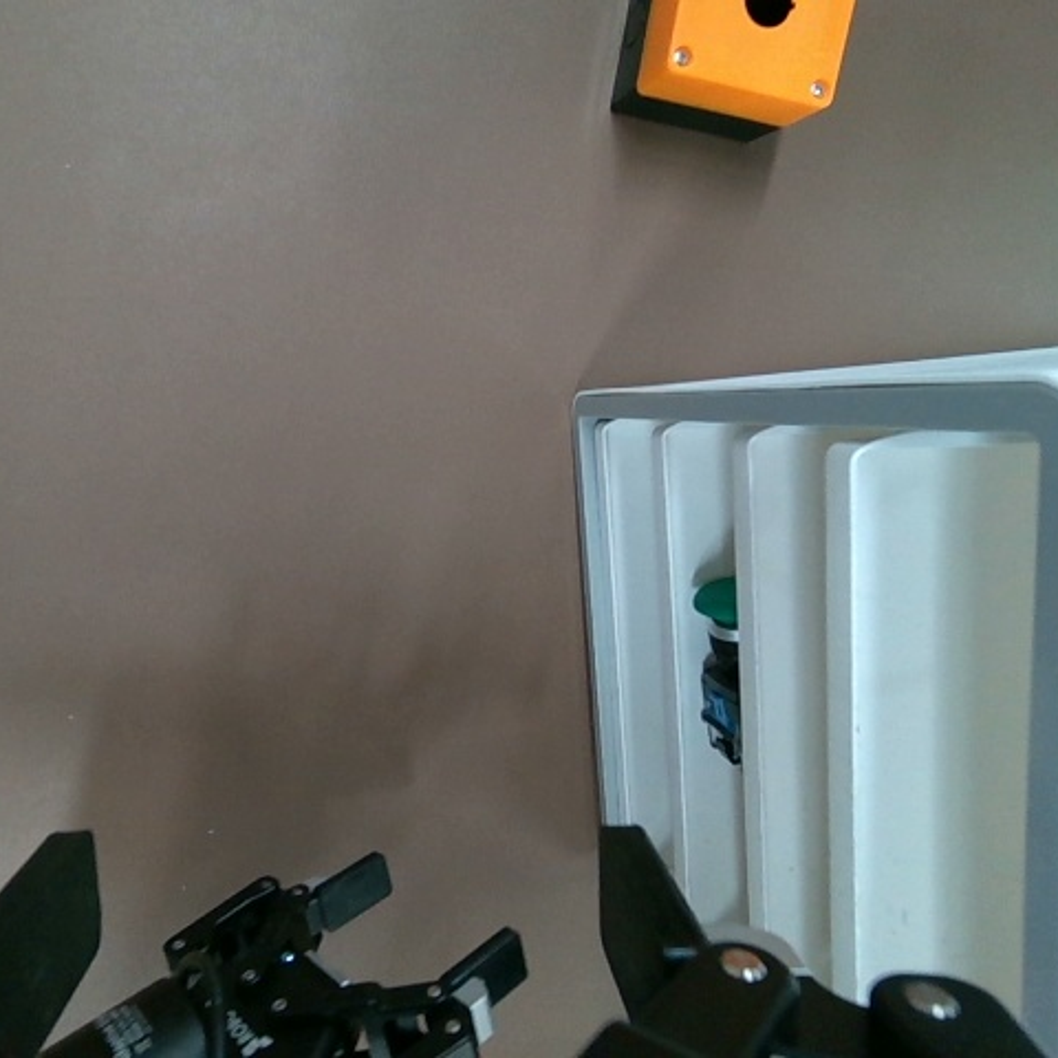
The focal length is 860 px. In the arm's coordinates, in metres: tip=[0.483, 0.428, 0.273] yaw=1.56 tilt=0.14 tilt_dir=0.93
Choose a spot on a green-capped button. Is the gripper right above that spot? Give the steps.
Green-capped button: at (715, 600)
Going straight down, the gripper lands at: (313, 543)
Gap right in the image ≈ 0.159 m
Gap up in the image ≈ -0.007 m
Image right, in the arm's axes = (cos(yaw), sin(yaw)) = (cos(1.56), sin(1.56)) = (0.011, 1.000)
Image up, in the arm's axes = (-sin(yaw), cos(yaw)) = (-1.000, 0.011)
Move = gap right × image right + gap up × image up = 0.159 × (0.011, 1.000) + (-0.007) × (-1.000, 0.011) = (0.009, 0.159) m
Goal = tip + move = (0.483, 0.428) + (0.009, 0.159) = (0.492, 0.587) m
Distance to move = √(0.009² + 0.159²) = 0.159 m
Lined up (within 0.02 m)? 0.159 ≥ 0.02, so no
